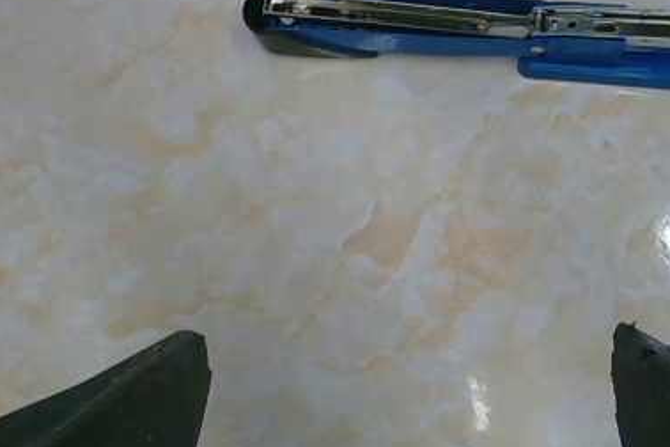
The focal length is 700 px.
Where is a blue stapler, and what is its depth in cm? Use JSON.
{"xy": [582, 43], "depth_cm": 32.9}
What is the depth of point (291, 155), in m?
0.351
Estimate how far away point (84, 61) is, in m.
0.367
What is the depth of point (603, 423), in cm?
32.0
